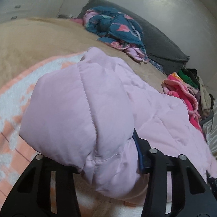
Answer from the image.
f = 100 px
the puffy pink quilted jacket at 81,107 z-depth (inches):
2.5
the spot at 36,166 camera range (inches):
2.1
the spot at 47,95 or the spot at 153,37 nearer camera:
spot at 47,95
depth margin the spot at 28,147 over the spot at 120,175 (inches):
0.8
